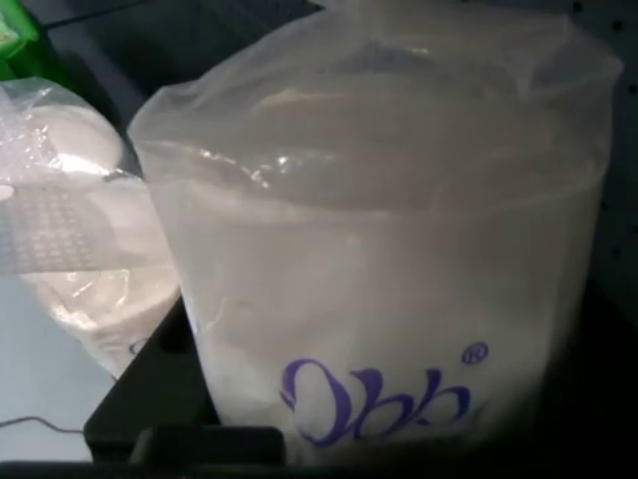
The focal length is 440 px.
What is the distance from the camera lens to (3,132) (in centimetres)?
23.3

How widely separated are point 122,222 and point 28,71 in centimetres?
30.6

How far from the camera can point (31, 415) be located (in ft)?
4.099

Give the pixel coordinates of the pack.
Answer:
(390, 266)

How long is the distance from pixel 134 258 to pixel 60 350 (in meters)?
1.350

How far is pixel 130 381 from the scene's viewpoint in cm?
8.6

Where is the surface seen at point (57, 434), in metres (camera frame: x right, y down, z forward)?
(-0.708, 0.530, 1.232)

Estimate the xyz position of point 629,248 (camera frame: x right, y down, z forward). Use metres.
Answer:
(0.206, 0.006, 0.277)

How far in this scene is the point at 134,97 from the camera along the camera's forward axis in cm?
55.1

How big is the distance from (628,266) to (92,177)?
13.02 inches

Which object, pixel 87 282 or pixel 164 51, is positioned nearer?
pixel 87 282

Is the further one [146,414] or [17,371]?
[17,371]

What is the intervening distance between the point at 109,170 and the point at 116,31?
517 mm

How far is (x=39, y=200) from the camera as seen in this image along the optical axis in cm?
21.5

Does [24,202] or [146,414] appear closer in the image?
[146,414]

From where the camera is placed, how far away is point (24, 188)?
8.56 inches

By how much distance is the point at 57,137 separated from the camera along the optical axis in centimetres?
24.0

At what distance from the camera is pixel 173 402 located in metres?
0.081
